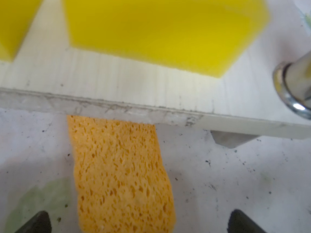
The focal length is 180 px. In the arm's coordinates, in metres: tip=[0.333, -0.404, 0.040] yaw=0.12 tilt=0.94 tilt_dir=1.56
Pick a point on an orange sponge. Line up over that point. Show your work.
Orange sponge: at (122, 175)
Where the gripper would land: (139, 224)
Gap right in the picture: about -0.010 m
Gap up in the picture: about 0.020 m
Picture right, in the arm's axes = (cos(yaw), sin(yaw)) = (cos(0.12), sin(0.12)) = (0.993, 0.120)
Picture up, in the arm's axes = (-sin(yaw), cos(yaw)) = (-0.120, 0.993)
Move = gap right * picture right + gap up * picture up = -0.010 * (0.993, 0.120) + 0.020 * (-0.120, 0.993) = (-0.012, 0.019) m
Target = tip + move = (0.333, -0.404) + (-0.012, 0.019) = (0.321, -0.385) m
Length of the move = sqrt((-0.012)^2 + 0.019^2) = 0.022 m
Lined up to begin with (within 0.02 m)? 0.022 >= 0.02, so no
